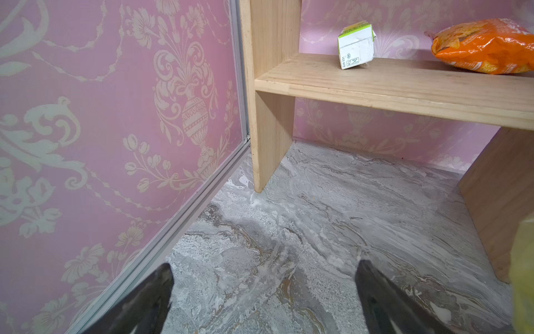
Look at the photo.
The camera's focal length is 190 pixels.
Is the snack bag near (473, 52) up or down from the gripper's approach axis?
up
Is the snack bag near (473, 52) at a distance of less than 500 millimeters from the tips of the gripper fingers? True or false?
true
